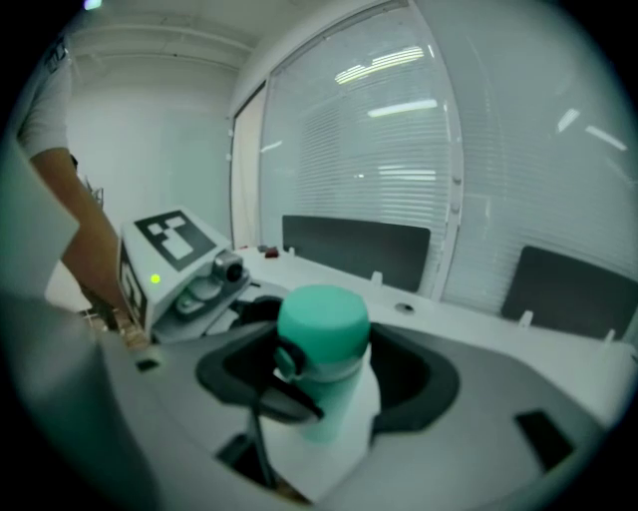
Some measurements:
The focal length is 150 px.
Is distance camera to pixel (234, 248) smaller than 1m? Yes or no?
No
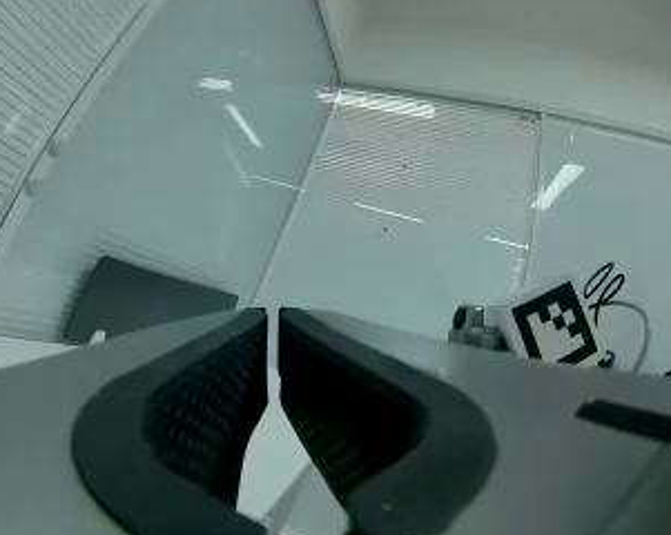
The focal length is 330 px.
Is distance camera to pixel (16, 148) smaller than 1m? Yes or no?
Yes
